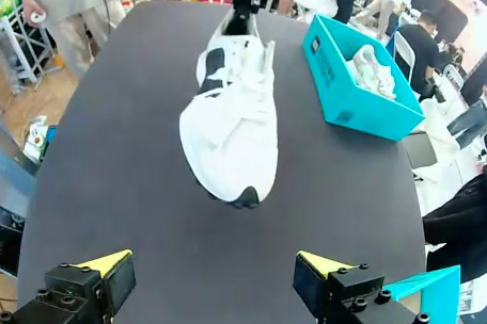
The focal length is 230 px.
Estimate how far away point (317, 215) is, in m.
0.406
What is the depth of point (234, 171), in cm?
20.7
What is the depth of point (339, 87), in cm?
44.9
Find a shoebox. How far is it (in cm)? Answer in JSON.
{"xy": [350, 106], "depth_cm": 44.2}
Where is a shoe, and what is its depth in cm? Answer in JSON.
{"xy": [226, 124], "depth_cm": 21.5}
